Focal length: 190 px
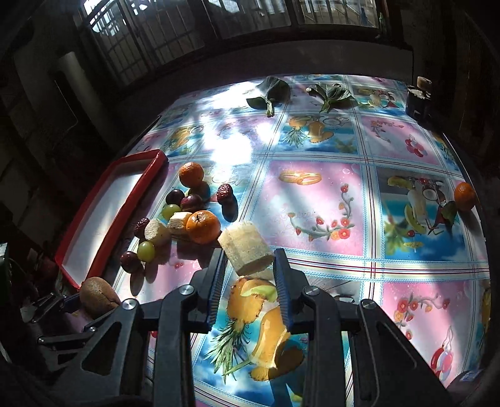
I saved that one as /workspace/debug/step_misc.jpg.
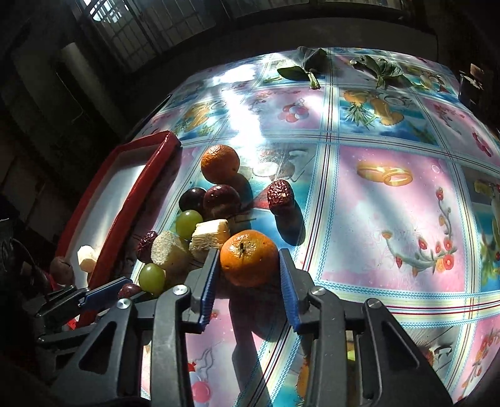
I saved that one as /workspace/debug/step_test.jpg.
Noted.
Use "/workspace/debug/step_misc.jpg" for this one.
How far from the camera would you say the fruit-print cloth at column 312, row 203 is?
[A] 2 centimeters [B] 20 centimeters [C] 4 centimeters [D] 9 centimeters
B

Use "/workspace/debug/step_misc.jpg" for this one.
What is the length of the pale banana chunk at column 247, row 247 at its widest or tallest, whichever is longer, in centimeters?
4 centimeters

